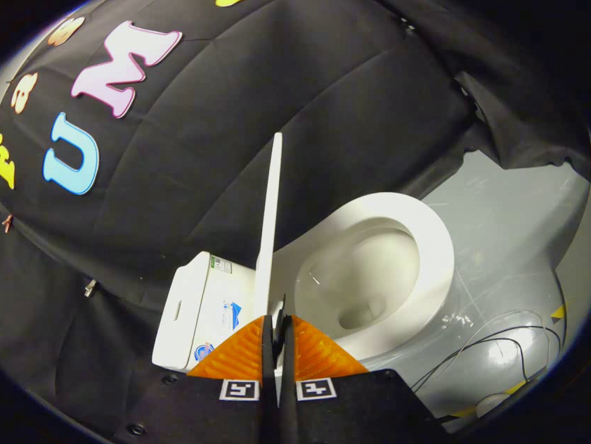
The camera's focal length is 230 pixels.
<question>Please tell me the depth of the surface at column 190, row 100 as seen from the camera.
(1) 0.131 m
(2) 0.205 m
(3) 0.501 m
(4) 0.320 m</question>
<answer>(3)</answer>
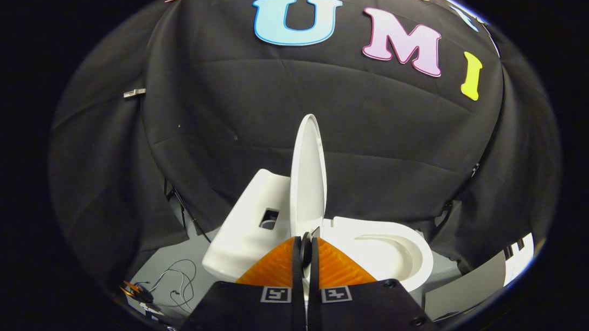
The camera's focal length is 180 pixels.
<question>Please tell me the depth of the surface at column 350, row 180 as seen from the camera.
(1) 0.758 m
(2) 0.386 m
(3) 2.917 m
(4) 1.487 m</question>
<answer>(1)</answer>
